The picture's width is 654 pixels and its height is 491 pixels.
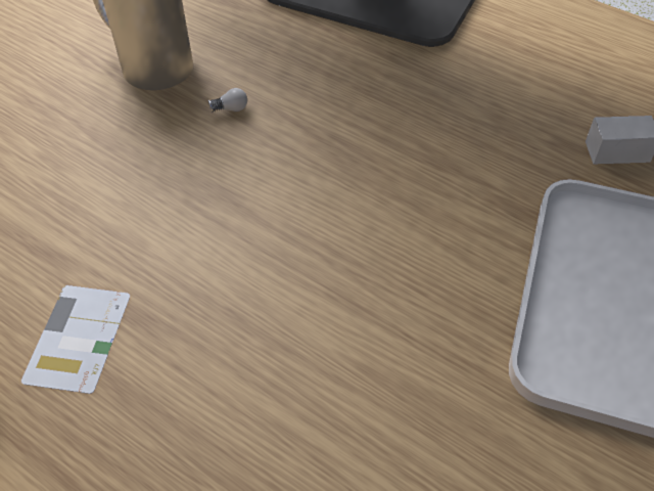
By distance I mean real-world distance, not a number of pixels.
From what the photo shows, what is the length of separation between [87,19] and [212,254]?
35.4 cm

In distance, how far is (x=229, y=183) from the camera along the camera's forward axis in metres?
0.651

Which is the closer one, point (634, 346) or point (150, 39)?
point (634, 346)

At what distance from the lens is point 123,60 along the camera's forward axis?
28.02 inches

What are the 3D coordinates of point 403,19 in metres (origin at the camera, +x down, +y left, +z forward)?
(-0.234, -0.079, 0.778)

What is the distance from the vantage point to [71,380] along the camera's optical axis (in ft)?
1.749

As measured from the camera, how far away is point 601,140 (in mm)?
642

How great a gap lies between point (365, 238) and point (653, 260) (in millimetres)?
229

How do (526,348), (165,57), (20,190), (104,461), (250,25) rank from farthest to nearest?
(250,25) > (165,57) > (20,190) > (526,348) > (104,461)

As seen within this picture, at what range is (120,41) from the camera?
0.692 metres

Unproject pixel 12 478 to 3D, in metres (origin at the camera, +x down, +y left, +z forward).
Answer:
(0.152, 0.206, 0.490)

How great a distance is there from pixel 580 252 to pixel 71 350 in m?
0.400

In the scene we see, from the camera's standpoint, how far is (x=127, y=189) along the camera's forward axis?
0.647 meters

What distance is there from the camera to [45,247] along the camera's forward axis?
1.997 ft

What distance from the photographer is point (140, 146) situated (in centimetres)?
67.9

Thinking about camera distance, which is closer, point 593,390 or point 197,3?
point 593,390

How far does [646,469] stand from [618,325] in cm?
10.8
